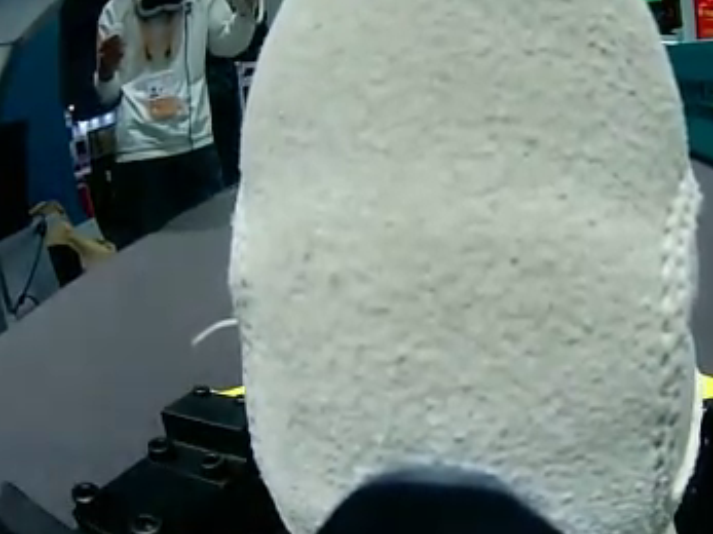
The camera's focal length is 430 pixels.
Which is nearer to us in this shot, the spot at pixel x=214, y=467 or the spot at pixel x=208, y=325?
The spot at pixel x=214, y=467 is closer to the camera.
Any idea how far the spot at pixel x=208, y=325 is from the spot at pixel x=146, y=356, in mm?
About 41 millimetres apart.
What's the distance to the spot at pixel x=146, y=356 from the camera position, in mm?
212 millimetres or so.
